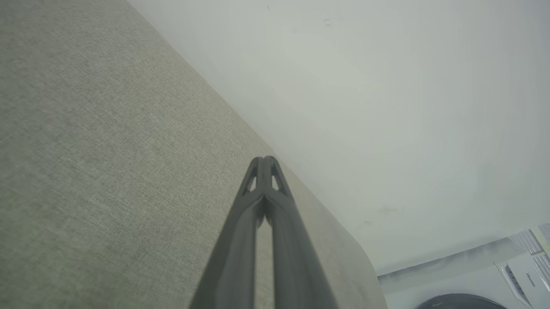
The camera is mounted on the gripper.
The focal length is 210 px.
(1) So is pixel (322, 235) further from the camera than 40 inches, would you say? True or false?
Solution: false
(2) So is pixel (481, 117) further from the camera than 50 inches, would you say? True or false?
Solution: false
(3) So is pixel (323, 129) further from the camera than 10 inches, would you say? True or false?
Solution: true
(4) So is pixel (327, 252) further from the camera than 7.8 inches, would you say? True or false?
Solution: true
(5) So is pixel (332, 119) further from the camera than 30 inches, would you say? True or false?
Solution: false
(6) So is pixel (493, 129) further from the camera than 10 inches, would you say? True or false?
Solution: true
